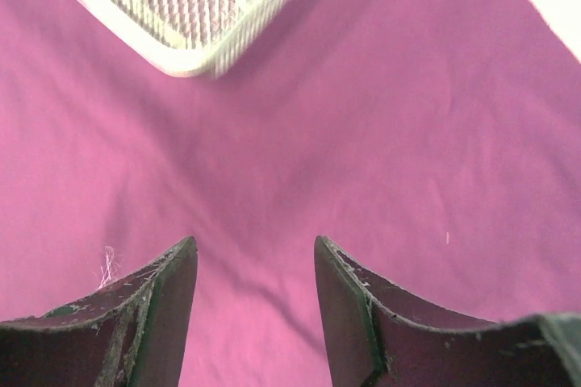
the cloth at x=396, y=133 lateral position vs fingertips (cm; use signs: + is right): 10.4
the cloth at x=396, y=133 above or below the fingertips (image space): above
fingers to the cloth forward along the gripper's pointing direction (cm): 12.6
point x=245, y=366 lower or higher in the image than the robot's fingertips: lower
